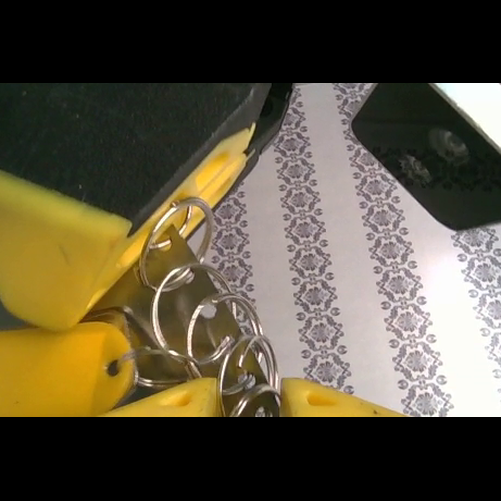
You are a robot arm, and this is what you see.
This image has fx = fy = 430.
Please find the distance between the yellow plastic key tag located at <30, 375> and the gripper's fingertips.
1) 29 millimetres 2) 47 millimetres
2
